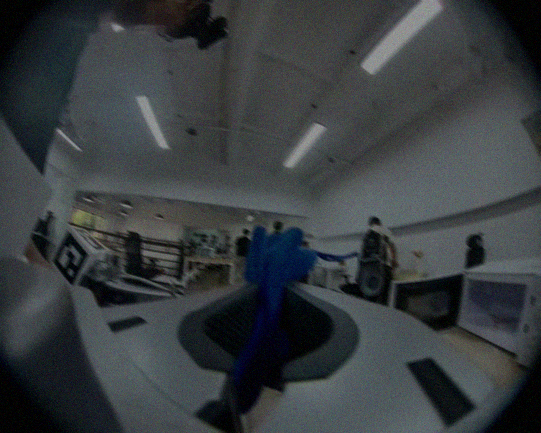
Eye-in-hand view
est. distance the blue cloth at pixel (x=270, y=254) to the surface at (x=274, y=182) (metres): 4.00
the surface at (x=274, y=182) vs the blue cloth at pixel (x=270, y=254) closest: blue cloth at pixel (x=270, y=254)
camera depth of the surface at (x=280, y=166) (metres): 3.73
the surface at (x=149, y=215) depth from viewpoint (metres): 4.09
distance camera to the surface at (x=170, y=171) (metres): 3.02
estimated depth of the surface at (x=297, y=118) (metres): 2.18
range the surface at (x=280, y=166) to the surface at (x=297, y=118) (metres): 1.61
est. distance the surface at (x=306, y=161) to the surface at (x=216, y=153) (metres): 2.43
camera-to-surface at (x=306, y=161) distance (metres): 3.26
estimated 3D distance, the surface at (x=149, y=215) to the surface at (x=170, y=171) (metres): 2.54
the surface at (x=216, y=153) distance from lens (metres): 3.28
